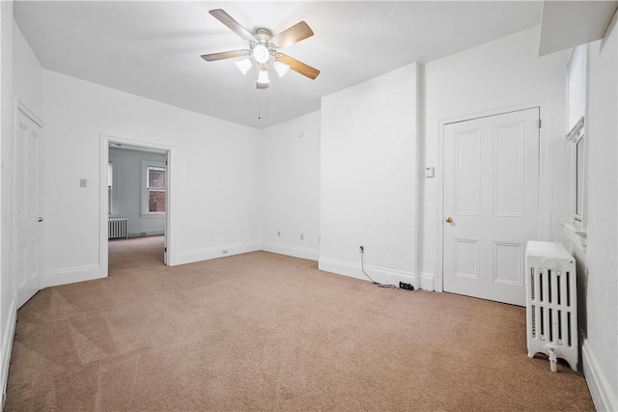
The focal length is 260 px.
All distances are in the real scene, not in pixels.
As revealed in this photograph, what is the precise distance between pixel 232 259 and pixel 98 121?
301cm

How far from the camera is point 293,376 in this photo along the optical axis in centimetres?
161

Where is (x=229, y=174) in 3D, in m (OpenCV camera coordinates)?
(-1.66, -0.66, 5.36)

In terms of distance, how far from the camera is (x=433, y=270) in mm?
3172

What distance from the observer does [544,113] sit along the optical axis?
2.51m

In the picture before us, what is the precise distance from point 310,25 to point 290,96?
1.70 m

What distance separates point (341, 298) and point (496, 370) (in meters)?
1.52

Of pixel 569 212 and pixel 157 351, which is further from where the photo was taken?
pixel 569 212

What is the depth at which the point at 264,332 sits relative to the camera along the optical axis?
7.06ft

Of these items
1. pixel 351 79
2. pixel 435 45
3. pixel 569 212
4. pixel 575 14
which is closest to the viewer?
pixel 575 14

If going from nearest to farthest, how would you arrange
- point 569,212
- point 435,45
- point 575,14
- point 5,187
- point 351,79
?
point 575,14
point 5,187
point 569,212
point 435,45
point 351,79

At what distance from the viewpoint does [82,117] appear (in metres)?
3.57

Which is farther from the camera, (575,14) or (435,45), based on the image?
(435,45)

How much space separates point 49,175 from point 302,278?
3.57m

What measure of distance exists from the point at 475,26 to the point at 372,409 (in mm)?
3310

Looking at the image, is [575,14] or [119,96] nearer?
[575,14]

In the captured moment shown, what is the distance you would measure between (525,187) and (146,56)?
14.5ft

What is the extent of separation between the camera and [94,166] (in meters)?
3.66

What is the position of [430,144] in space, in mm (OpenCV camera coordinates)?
(1519, -774, 3217)

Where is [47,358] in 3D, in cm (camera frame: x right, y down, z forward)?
(-182, 106, 179)

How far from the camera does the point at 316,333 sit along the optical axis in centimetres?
214

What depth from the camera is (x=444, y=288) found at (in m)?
3.11

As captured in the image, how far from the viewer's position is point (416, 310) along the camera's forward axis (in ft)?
8.54
